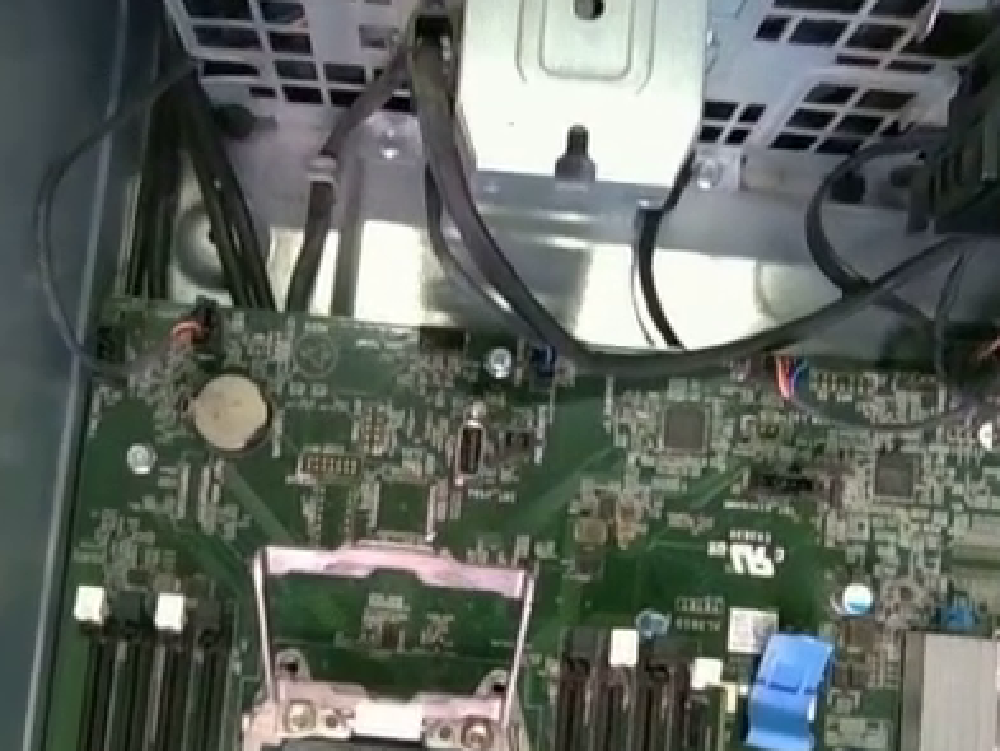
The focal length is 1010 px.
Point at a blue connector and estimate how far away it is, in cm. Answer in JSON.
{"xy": [784, 688], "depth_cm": 26.4}
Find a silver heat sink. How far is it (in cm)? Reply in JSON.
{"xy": [993, 719], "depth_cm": 25.7}
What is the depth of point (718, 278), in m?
0.293
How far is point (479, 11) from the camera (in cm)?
20.0
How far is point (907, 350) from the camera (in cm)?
29.0
